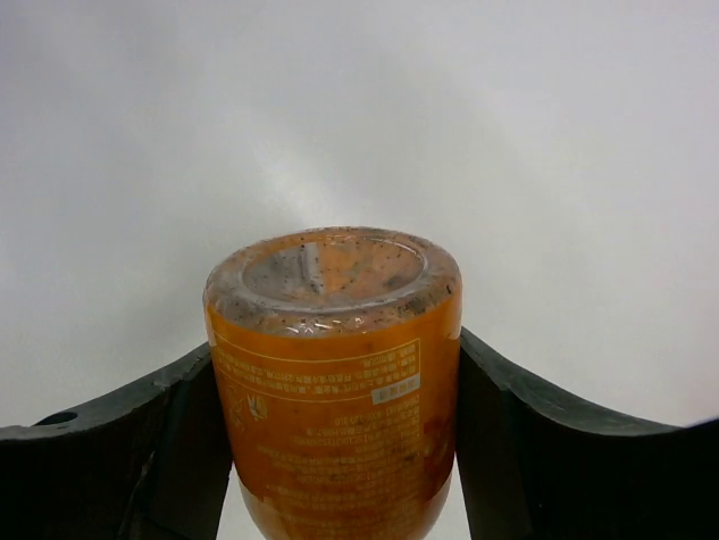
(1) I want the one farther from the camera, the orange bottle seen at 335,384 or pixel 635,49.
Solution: pixel 635,49
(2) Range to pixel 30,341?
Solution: approx. 29.7 centimeters
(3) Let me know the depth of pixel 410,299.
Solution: approx. 8.9 centimeters
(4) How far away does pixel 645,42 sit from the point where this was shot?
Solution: approx. 32.9 centimeters
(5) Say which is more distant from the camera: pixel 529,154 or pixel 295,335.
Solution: pixel 529,154
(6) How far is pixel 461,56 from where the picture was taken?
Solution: approx. 32.6 centimeters
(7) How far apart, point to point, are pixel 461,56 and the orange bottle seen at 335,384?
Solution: approx. 31.0 centimeters
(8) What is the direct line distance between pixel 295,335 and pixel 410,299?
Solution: approx. 2.4 centimeters
